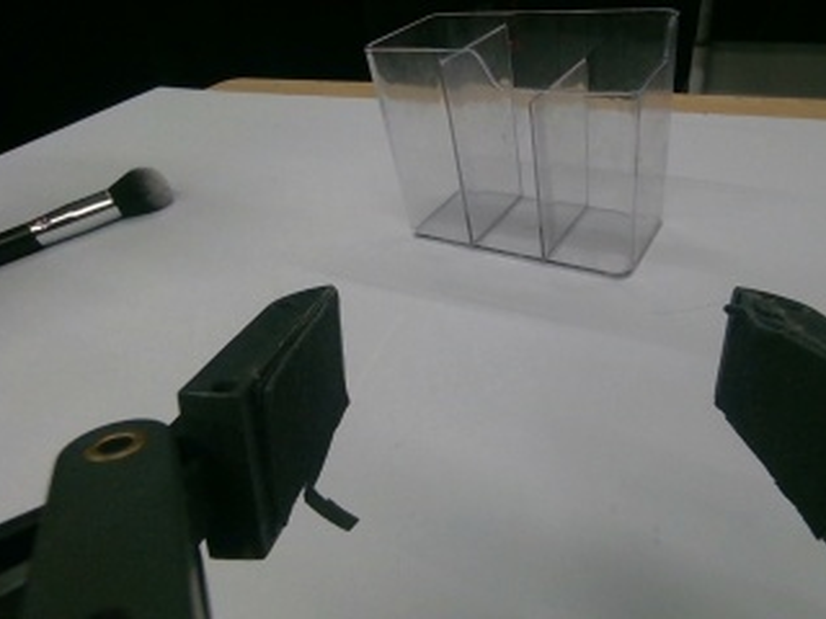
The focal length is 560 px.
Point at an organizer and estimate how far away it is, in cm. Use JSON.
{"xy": [522, 94], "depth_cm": 22.5}
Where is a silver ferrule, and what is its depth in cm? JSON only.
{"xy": [86, 212], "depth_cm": 37.1}
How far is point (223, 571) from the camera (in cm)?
17.3
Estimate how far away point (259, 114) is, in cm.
52.2
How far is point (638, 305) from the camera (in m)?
0.245
